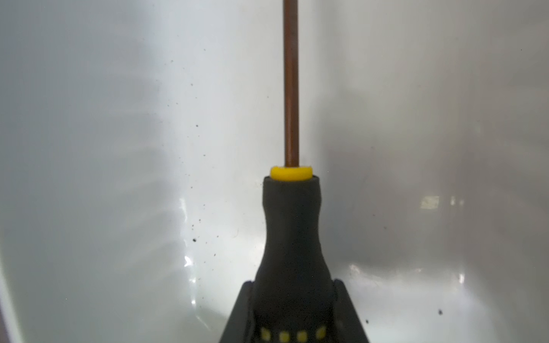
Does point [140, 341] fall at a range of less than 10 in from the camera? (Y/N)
Y
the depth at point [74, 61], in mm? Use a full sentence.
Relative to the camera, point [74, 61] sits at a depth of 101 mm.
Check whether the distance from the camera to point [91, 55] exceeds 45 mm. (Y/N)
Y
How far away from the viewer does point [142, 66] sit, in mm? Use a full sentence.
The distance from the camera to point [142, 66] is 119 mm.
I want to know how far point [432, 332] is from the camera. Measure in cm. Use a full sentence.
The distance between the lens and point [432, 332] is 11 cm.
